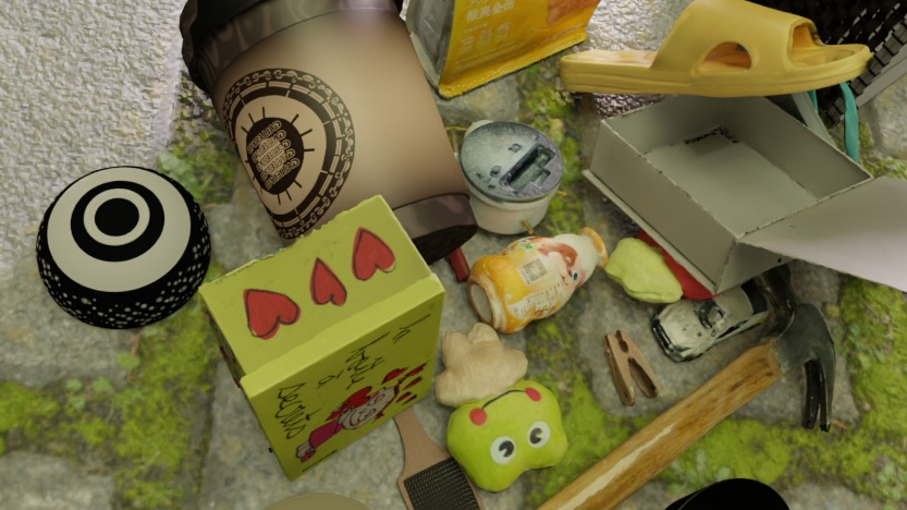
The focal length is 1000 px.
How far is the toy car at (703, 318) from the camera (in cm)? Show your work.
Edges: (657, 343), (762, 291)
Actual size ≈ 9.4 cm
Size in pixels = sqrt((762 - 657)^2 + (343 - 291)^2) = 117 px
Distance = focal length * actual size / size in pixels = 1000 * 9.4 / 117 = 80.3 cm
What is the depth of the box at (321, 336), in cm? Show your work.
Edges: (236, 385), (438, 279)
Actual size ≈ 14.2 cm
Size in pixels = sqrt((438 - 236)^2 + (385 - 279)^2) = 228 px
Distance = focal length * actual size / size in pixels = 1000 * 14.2 / 228 = 62.3 cm
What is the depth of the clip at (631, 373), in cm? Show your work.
Edges: (607, 333), (634, 404)
Actual size ≈ 5.8 cm
Size in pixels = sqrt((634 - 607)^2 + (404 - 333)^2) = 76 px
Distance = focal length * actual size / size in pixels = 1000 * 5.8 / 76 = 76.3 cm
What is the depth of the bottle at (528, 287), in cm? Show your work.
Edges: (472, 309), (604, 243)
Actual size ≈ 11.3 cm
Size in pixels = sqrt((604 - 472)^2 + (309 - 243)^2) = 148 px
Distance = focal length * actual size / size in pixels = 1000 * 11.3 / 148 = 76.4 cm
